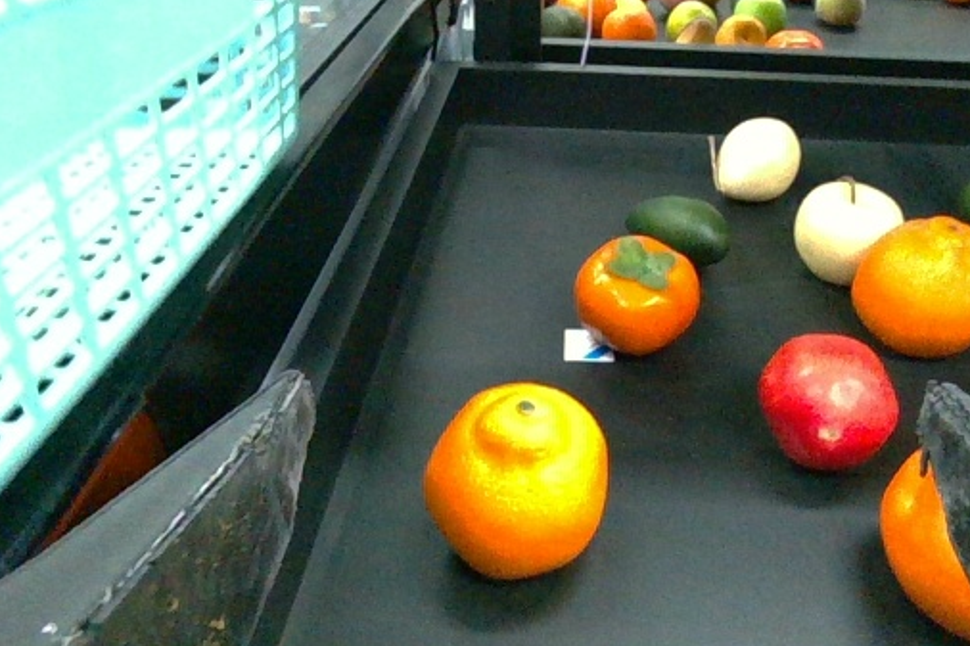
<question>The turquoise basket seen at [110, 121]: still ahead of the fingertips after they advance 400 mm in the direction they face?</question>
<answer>no</answer>
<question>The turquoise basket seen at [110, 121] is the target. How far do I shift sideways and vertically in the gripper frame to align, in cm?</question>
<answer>16.0 cm to the left, 2.6 cm down</answer>
